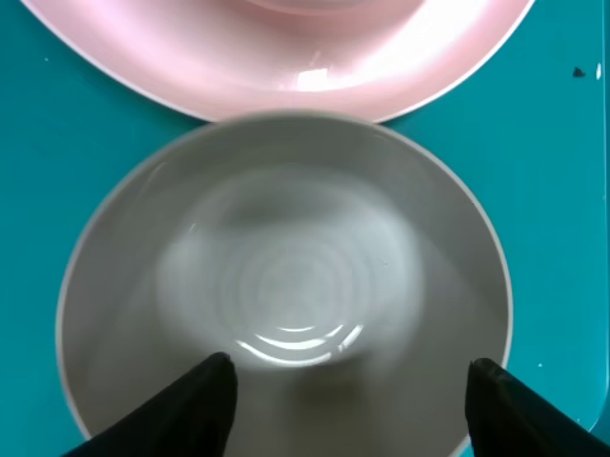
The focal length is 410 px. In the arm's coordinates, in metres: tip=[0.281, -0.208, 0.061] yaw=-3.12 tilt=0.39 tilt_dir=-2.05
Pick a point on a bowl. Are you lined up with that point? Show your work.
Bowl: pixel (289, 248)
Going straight down, the gripper lands at: (317, 298)
Error right in the image ≈ -0.011 m
Error up in the image ≈ 0.019 m
Image right, in the arm's axes = (cos(yaw), sin(yaw)) = (cos(-3.12), sin(-3.12)) = (-1.000, -0.022)
Image up, in the arm's axes = (-sin(yaw), cos(yaw)) = (0.022, -1.000)
Move = error right · image right + error up · image up = -0.011 · (-1.000, -0.022) + 0.019 · (0.022, -1.000) = (0.011, -0.019) m
New position = tip + move = (0.281, -0.208) + (0.011, -0.019) = (0.292, -0.227) m
Length of the move = √(0.011² + (-0.019)²) = 0.022 m
Lined up (within 0.02 m)? 0.022 ≥ 0.02, so no
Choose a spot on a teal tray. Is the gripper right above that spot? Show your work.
Teal tray: pixel (548, 137)
Going straight down, the gripper lands at: (317, 298)
Error right in the image ≈ 0.094 m
Error up in the image ≈ 0.063 m
Image right, in the arm's axes = (cos(yaw), sin(yaw)) = (cos(-3.12), sin(-3.12)) = (-1.000, -0.022)
Image up, in the arm's axes = (-sin(yaw), cos(yaw)) = (0.022, -1.000)
Move = error right · image right + error up · image up = 0.094 · (-1.000, -0.022) + 0.063 · (0.022, -1.000) = (-0.093, -0.065) m
New position = tip + move = (0.281, -0.208) + (-0.093, -0.065) = (0.188, -0.273) m
Length of the move = √((-0.093)² + (-0.065)²) = 0.113 m
Lined up (within 0.02 m)? 0.113 ≥ 0.02, so no
